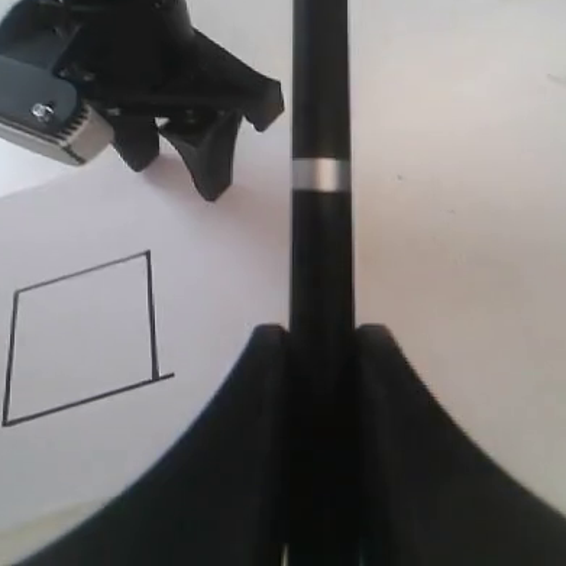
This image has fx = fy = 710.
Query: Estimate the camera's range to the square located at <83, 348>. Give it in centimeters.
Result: 38.5 centimeters, roughly.
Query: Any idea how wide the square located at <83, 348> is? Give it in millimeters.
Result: About 85 millimeters.
